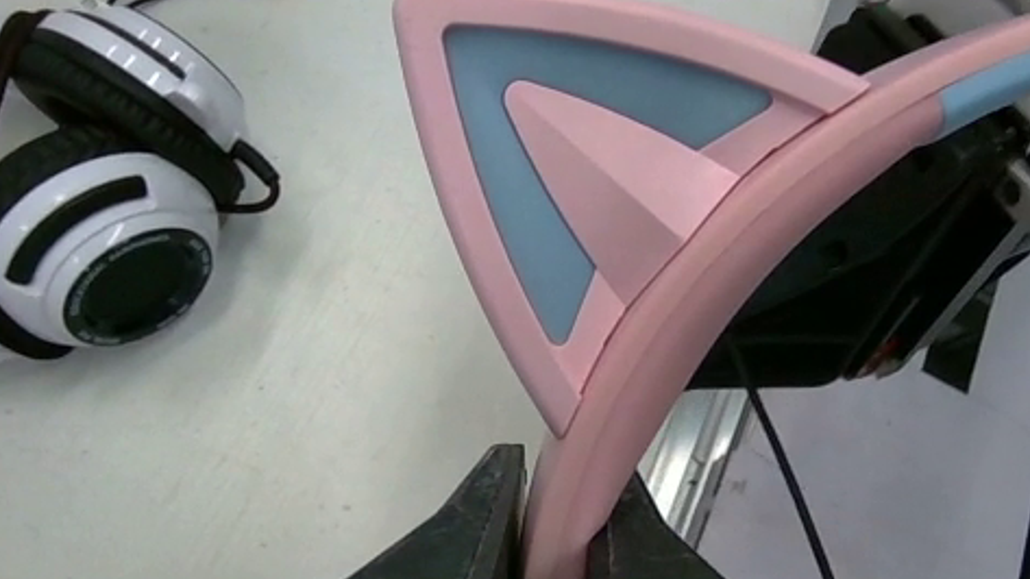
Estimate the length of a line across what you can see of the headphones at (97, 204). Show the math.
Actual size ≈ 14.3 cm
Edges: (97, 5), (97, 345)
Apparent size = 345 − 5 = 340 px
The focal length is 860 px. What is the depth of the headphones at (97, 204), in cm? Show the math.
Depth = focal length × actual size / apparent size = 860 × 14.3 / 340 = 36.2 cm
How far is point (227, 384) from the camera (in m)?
0.415
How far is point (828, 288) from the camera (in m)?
0.243
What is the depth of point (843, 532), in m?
0.472
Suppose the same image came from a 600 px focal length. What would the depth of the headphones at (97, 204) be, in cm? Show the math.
Depth = focal length × actual size / apparent size = 600 × 14.3 / 340 = 25.2 cm
